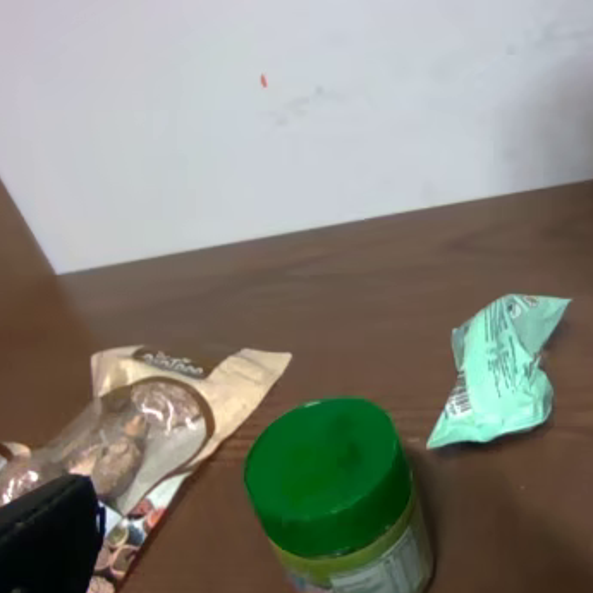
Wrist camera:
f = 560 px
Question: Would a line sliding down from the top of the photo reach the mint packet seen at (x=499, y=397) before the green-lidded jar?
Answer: Yes.

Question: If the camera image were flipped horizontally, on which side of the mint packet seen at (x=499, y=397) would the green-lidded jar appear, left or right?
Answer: Right.

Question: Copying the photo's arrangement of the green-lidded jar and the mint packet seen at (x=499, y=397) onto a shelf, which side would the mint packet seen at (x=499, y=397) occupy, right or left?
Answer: Right.

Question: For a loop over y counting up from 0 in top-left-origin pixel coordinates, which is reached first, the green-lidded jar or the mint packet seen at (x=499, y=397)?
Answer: The mint packet.

